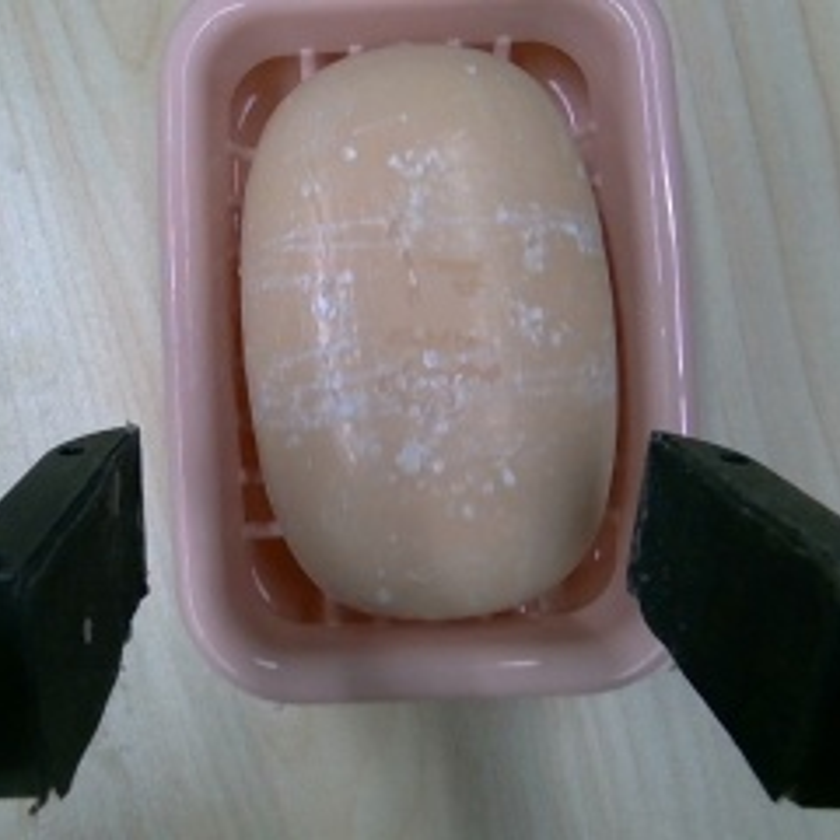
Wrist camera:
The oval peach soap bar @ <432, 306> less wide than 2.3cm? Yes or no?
No

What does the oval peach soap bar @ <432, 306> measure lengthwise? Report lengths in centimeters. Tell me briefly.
Estimated 9.0cm.

